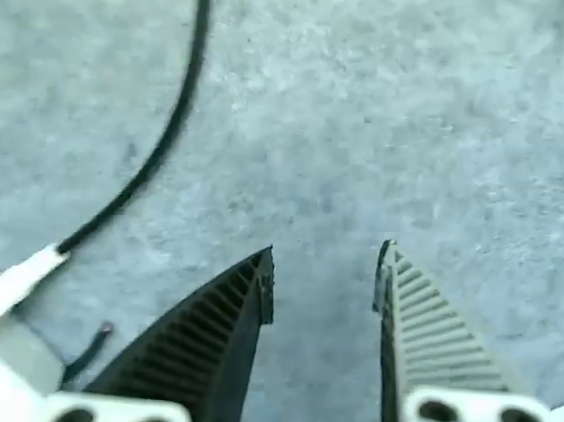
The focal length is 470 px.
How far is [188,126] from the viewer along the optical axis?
148 millimetres

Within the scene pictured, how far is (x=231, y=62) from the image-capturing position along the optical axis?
0.139 m

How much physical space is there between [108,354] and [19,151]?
85 millimetres

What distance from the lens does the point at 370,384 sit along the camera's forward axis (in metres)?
0.190

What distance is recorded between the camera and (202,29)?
135 mm

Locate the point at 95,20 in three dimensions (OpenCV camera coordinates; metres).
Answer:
(-0.053, -0.054, 0.136)

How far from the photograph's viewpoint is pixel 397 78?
138mm

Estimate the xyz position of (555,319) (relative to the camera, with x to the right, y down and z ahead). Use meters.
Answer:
(0.100, 0.040, 0.172)

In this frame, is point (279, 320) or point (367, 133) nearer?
point (367, 133)

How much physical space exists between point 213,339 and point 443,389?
4.5 cm

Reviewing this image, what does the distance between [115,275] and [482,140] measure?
13.4 cm

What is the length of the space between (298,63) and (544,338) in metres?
0.135

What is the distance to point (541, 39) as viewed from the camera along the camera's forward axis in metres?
0.130

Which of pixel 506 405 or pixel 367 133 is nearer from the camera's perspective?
pixel 506 405

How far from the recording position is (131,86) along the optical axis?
14.4 centimetres

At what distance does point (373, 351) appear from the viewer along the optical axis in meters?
0.183

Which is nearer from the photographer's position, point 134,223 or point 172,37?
point 172,37

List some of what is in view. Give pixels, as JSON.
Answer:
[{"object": "black wire", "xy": [169, 136]}]
